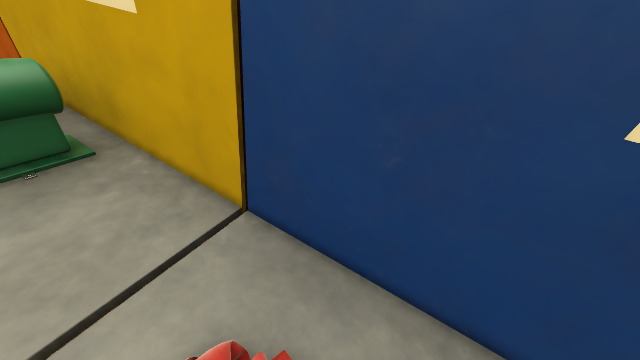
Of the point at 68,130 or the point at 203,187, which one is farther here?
the point at 68,130

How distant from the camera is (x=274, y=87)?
1.472ft

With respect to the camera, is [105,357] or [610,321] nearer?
[610,321]

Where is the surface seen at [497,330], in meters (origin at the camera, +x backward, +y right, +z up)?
(-0.440, 0.329, -0.279)

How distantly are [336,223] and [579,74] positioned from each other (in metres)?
0.419

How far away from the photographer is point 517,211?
0.336 m

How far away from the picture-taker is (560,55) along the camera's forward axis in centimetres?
25.0

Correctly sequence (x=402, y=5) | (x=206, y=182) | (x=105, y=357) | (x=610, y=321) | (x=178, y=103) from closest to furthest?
(x=402, y=5)
(x=610, y=321)
(x=105, y=357)
(x=178, y=103)
(x=206, y=182)

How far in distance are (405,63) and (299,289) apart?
0.465m

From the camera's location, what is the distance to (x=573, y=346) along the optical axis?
38.2 cm

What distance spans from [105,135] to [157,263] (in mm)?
683

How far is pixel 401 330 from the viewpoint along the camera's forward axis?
0.472m

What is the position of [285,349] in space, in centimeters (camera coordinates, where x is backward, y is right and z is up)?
(-41.8, -6.1, -29.8)

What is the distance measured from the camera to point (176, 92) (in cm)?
60.5

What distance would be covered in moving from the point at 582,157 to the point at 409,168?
0.638ft

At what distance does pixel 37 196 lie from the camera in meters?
0.611

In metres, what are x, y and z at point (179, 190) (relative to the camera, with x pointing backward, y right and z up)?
(-0.706, -0.417, -0.031)

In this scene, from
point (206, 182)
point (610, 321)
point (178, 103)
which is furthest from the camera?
point (206, 182)

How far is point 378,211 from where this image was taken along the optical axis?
1.495ft

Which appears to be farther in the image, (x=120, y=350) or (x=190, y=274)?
(x=190, y=274)

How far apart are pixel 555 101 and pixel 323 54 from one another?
0.301 meters

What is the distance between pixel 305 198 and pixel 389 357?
1.115 ft

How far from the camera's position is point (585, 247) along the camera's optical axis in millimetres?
315
